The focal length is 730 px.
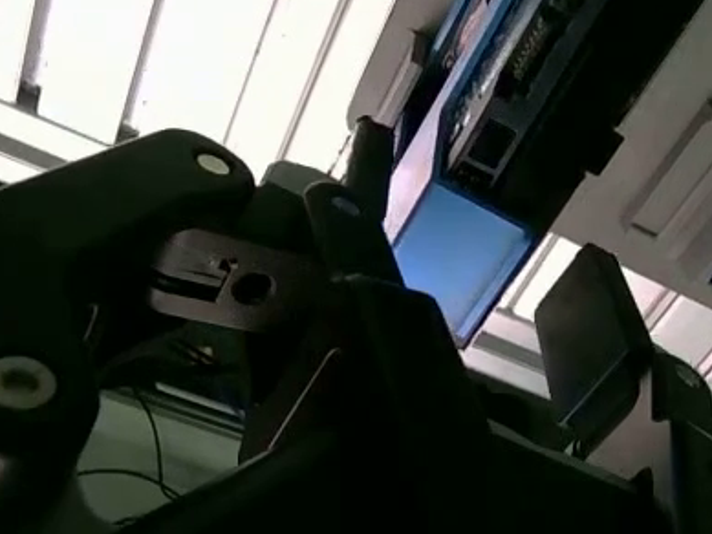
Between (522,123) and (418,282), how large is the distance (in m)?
0.035

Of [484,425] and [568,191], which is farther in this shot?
[568,191]

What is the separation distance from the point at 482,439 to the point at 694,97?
0.741 ft

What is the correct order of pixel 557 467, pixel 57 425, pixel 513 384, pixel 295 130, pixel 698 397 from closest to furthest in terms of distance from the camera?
pixel 57 425 < pixel 557 467 < pixel 698 397 < pixel 295 130 < pixel 513 384

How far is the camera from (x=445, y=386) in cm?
8.4

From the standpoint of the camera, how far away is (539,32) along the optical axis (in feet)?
0.381

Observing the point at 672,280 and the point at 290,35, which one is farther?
the point at 672,280

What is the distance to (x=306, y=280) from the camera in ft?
0.349

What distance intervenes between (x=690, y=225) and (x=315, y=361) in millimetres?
231

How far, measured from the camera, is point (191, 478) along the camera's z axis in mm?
1389

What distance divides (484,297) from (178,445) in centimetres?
129.7

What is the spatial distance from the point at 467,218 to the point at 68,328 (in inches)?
2.90

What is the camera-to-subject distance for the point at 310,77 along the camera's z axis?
28.0 centimetres

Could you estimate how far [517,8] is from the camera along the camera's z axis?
130 millimetres

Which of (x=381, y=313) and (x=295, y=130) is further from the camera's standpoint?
(x=295, y=130)

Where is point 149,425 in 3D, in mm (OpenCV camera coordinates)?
(-365, 283, 1330)

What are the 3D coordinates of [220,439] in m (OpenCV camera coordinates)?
(-0.240, 0.310, 1.326)

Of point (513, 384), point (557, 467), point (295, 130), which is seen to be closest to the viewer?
point (557, 467)

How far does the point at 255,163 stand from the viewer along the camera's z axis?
302 millimetres

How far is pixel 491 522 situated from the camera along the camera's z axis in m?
0.069

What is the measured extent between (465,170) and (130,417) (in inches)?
51.22

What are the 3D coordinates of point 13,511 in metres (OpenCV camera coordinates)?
(-0.030, 0.022, 0.067)

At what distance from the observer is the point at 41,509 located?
0.068 m
